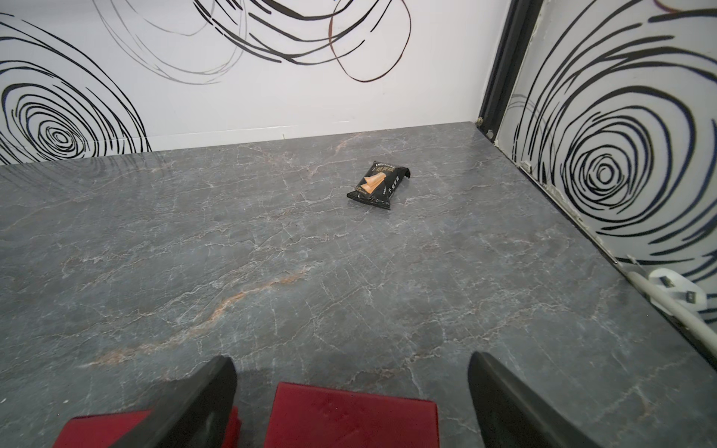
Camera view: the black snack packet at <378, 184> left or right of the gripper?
Easy: right.
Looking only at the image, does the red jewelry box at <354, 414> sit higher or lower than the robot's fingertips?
In the image, the red jewelry box at <354, 414> appears lower than the robot's fingertips.
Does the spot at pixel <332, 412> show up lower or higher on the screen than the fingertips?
The spot at pixel <332, 412> is lower in the image.
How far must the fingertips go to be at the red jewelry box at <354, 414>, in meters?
0.049 m, roughly.
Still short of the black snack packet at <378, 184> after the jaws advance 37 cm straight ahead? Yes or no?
No
